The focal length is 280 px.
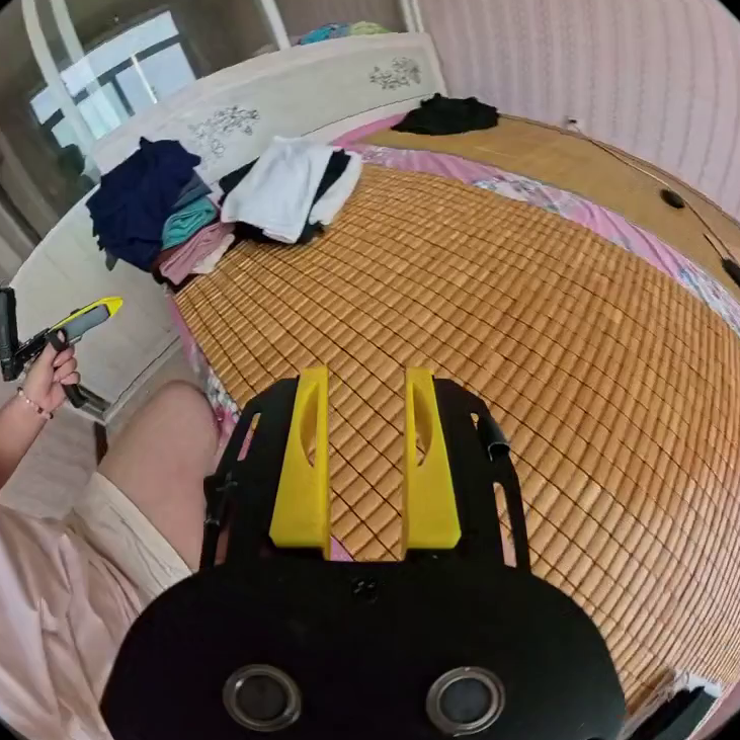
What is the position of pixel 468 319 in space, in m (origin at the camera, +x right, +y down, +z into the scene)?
(0.152, -0.078, 0.422)

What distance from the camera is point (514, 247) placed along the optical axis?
19.05 inches

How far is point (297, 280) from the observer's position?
1.763 feet

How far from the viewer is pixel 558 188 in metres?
0.582

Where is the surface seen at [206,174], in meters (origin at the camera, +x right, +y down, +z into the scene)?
(-0.589, -0.703, 0.780)

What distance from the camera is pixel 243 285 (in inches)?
22.55

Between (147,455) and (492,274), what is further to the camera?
(492,274)

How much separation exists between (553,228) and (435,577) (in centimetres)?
68.9

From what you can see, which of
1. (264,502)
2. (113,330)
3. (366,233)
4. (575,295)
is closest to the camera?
(264,502)

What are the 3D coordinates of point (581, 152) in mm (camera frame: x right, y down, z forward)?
(811, -825, 708)

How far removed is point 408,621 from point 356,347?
40.0 centimetres

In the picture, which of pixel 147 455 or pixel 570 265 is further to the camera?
pixel 570 265

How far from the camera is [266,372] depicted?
17.36 inches

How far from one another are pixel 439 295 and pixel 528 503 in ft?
1.105

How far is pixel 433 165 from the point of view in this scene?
732 millimetres

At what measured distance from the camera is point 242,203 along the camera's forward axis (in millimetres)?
517

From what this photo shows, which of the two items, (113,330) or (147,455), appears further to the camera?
(113,330)

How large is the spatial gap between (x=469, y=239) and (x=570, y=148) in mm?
859

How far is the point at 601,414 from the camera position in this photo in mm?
303

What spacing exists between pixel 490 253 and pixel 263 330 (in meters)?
0.446

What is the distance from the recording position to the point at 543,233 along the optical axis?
0.494 meters

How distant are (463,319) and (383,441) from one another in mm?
224

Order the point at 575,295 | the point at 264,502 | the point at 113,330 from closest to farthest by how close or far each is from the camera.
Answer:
the point at 264,502, the point at 575,295, the point at 113,330
